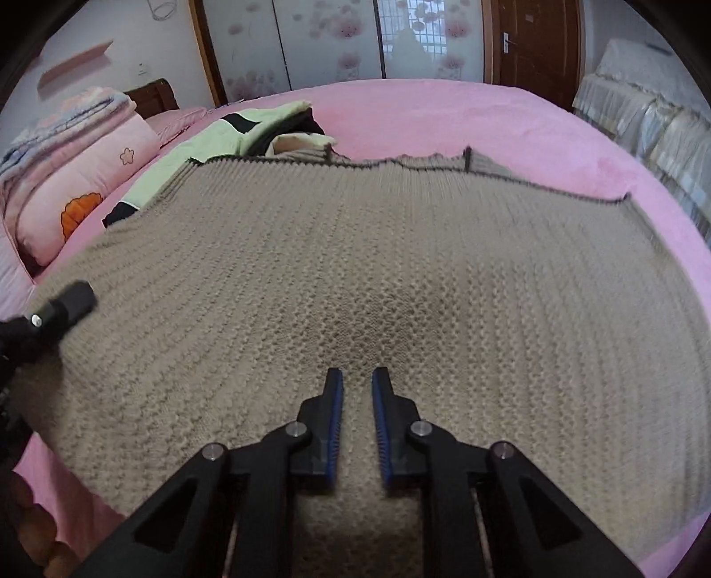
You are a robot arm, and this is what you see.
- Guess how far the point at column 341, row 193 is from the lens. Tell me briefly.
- The camera is 20.1 centimetres from the point at column 341, row 193.
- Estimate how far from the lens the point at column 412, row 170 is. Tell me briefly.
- The point at column 412, row 170 sits about 22.5 centimetres away.
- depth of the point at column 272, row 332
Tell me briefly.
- Estimated at 12.8 centimetres.
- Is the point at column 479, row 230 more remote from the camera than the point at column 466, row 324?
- yes
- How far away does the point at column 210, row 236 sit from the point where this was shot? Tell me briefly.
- About 17.7 centimetres from the camera.
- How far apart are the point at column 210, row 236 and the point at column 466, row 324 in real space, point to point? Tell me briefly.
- They're about 18.1 centimetres apart.
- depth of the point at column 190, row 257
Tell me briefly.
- The point at column 190, row 257 sits about 16.5 centimetres away.
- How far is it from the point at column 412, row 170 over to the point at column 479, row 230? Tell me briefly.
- It comes to 10.1 centimetres.
